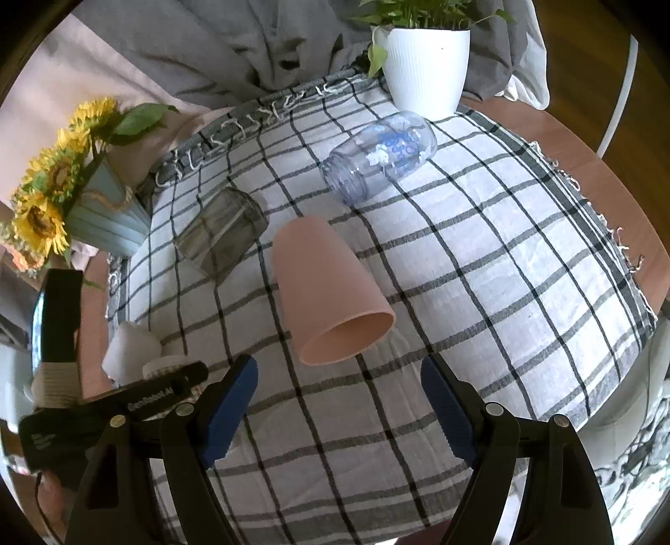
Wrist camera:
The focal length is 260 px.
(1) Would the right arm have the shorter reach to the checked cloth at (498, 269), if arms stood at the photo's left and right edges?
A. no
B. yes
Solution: B
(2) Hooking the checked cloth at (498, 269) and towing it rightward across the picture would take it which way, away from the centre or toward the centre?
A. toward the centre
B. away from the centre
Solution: B
